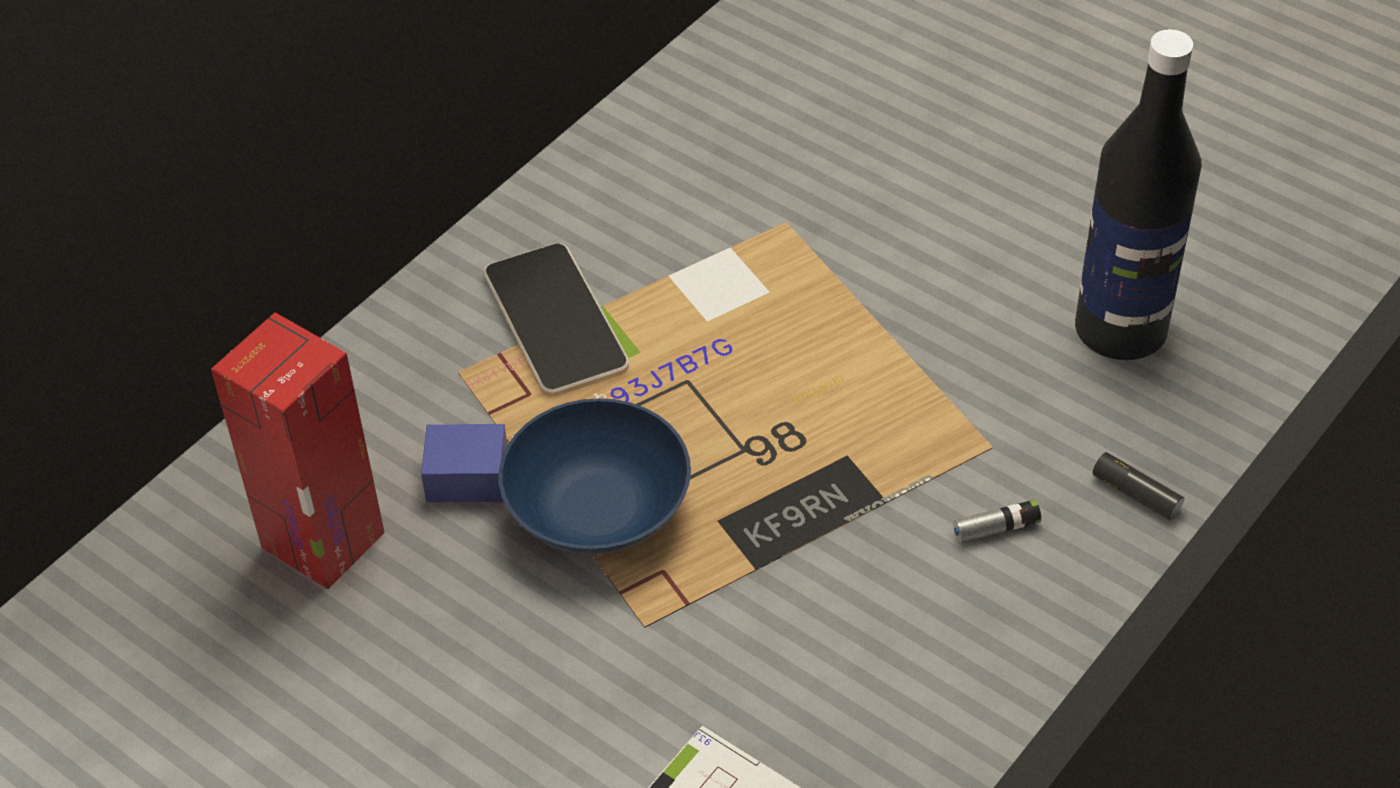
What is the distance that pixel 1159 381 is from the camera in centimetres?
180.3

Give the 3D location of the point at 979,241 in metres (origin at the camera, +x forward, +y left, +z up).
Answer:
(1.910, -0.238, 0.130)

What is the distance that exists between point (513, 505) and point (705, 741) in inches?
9.82

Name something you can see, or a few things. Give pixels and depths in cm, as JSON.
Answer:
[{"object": "bowl", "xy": [594, 475], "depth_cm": 174.4}, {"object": "battery", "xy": [997, 521], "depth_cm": 169.3}]

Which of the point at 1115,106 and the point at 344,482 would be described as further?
the point at 1115,106

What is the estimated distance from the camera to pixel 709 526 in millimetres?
1715

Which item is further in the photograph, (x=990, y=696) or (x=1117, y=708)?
(x=990, y=696)

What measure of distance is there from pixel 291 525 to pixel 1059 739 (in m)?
0.760

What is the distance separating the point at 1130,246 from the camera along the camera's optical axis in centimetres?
172.2

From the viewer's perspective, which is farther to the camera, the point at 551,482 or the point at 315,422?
the point at 551,482

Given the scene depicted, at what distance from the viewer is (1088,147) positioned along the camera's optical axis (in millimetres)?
1982

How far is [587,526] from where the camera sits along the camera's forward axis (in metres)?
1.712

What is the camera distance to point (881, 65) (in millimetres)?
2060

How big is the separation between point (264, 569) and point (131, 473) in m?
0.459

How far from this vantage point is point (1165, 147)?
166.1cm

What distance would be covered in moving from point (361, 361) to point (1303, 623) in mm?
801

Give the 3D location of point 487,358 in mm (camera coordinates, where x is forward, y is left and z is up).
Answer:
(1834, 174, 29)

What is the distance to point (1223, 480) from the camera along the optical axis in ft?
5.694
